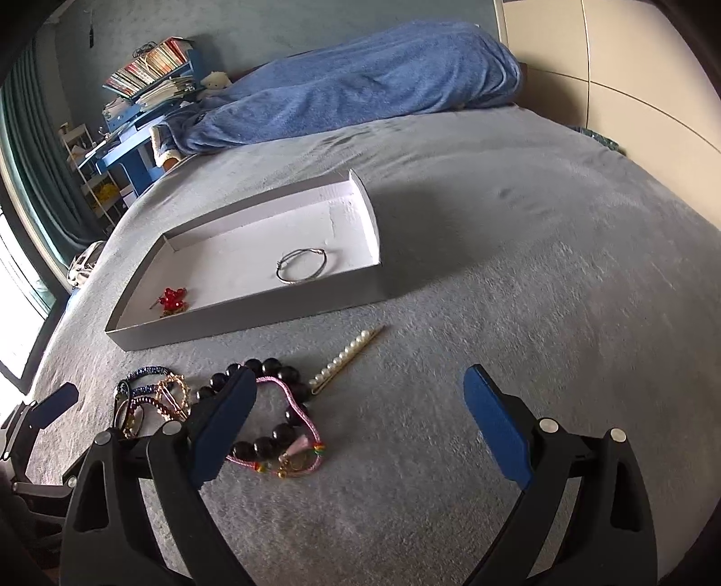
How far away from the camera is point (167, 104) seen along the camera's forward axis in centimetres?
84.6

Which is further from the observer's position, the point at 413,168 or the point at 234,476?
the point at 413,168

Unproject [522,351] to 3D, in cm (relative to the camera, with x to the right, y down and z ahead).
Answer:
(10.9, 3.7, 15.7)

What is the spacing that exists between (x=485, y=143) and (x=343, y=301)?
1.543 feet

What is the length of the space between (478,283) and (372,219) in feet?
0.340

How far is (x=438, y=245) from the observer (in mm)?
247

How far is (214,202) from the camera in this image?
46.4 centimetres

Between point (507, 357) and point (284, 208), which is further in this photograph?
point (284, 208)

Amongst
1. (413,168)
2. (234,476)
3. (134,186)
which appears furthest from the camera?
(134,186)

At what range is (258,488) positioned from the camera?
126 millimetres

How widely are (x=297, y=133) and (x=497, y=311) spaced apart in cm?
87.7

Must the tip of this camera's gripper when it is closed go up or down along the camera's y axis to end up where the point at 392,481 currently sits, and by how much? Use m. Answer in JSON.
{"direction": "down", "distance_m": 0.061}

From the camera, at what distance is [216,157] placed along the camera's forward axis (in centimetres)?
79.5

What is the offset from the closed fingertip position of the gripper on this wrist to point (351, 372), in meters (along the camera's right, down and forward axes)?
(-0.005, 0.013, 0.046)

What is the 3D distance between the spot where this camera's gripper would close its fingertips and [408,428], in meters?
0.048

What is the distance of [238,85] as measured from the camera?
0.918 metres

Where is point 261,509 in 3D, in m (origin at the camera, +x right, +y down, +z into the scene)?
(-0.055, 0.121, 0.116)

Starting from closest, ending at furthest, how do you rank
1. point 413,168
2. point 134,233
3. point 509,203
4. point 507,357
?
point 507,357, point 509,203, point 413,168, point 134,233

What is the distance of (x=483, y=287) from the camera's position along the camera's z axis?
20.2 centimetres

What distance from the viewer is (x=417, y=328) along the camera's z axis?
189mm

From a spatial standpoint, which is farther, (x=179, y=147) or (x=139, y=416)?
(x=179, y=147)

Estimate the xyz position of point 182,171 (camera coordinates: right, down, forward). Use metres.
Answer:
(-0.567, -0.403, 0.704)

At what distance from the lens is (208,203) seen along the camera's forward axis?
0.466m

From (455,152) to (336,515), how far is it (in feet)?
1.685

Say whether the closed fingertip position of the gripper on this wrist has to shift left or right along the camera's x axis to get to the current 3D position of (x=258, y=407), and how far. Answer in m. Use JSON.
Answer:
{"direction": "left", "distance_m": 0.067}

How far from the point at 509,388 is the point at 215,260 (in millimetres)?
323
